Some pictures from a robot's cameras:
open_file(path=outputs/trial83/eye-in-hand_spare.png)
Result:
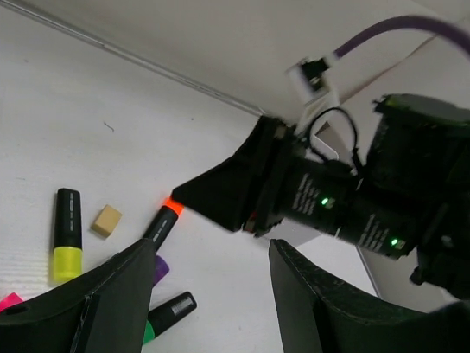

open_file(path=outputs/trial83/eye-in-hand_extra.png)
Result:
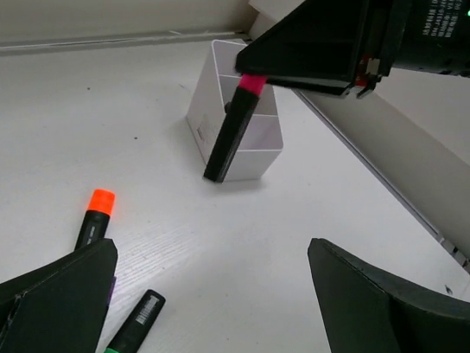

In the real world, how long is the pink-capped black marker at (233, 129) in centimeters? 8.3 cm
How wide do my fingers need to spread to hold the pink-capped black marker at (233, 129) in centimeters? 1.7 cm
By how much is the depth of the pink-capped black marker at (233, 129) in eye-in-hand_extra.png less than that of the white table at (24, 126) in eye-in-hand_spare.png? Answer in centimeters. 13.4 cm
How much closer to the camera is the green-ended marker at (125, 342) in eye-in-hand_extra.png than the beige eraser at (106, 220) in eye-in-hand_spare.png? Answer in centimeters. 6.2 cm
